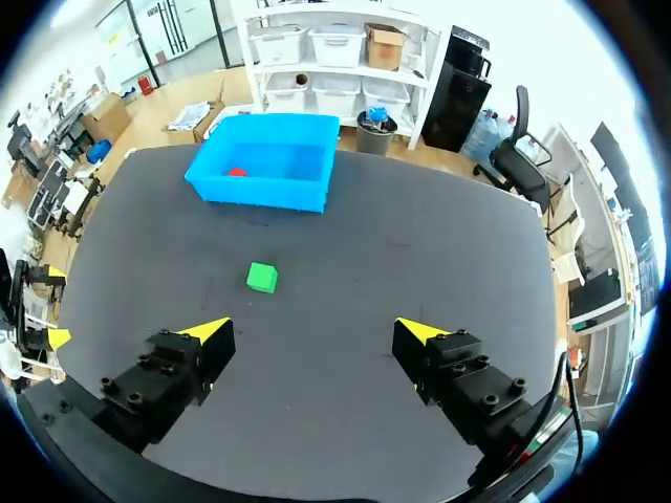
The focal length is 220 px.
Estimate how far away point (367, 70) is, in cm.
94.0
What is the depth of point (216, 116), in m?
1.371
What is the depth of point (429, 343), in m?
0.082
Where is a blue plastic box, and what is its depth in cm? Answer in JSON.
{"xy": [285, 151], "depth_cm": 39.2}
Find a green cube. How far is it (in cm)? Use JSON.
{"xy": [262, 278], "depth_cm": 26.4}
